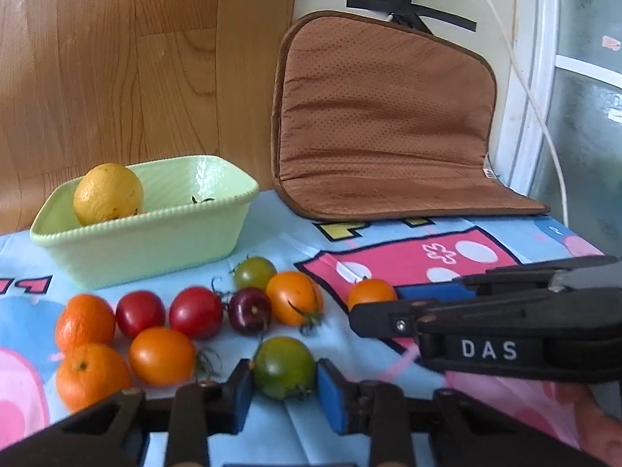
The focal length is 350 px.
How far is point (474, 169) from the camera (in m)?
0.480
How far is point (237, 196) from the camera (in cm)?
22.3
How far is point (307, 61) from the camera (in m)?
0.347
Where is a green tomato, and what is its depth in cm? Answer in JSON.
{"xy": [283, 367], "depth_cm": 14.4}
